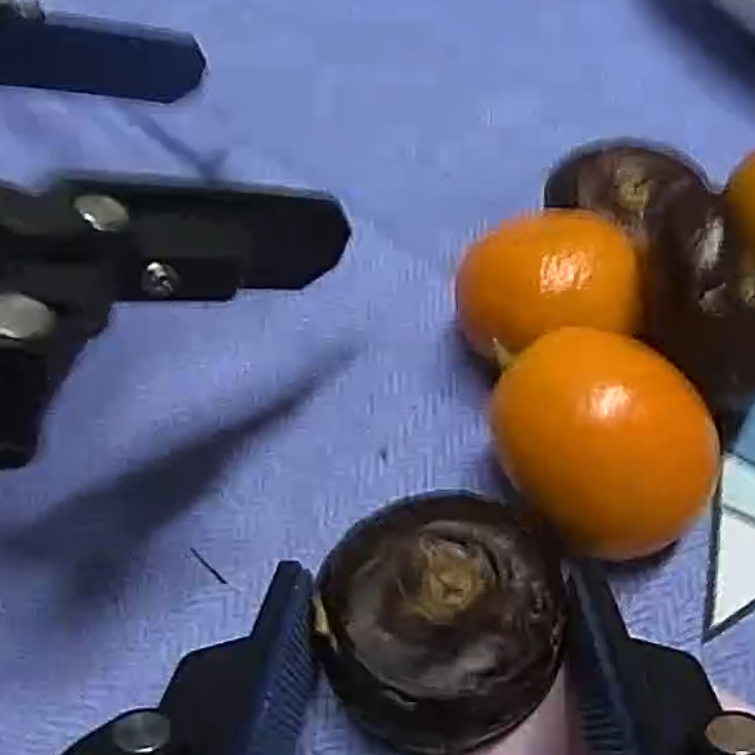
**Question:** Would cropping away the right half of this picture keep the big orange near <605, 434> in view?
**Answer:** no

**Question:** From the camera's angle, does the dark purple fruit near <440, 597> head right if it's pushed at the big orange near <605, 434>?
**Answer:** yes

**Question:** Ranked by vertical place in the image, with rank 1 nearest the top edge, which of the big orange near <605, 434> or the dark purple fruit near <440, 597> has the lower-numbered rank?
**Answer:** the big orange

